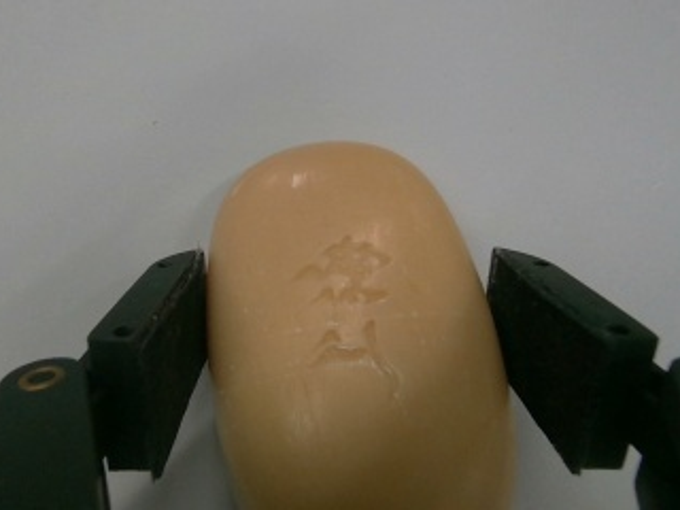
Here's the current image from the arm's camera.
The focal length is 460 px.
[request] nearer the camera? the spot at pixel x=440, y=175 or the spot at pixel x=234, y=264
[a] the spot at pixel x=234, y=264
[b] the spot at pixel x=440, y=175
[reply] a
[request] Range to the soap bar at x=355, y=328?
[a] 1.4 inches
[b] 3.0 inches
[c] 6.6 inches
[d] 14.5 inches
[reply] b
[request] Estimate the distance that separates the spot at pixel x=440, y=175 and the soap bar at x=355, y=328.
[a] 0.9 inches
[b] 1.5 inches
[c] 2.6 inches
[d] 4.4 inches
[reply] c
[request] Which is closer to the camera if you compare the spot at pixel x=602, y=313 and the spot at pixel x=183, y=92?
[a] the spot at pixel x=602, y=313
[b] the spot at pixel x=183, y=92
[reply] a
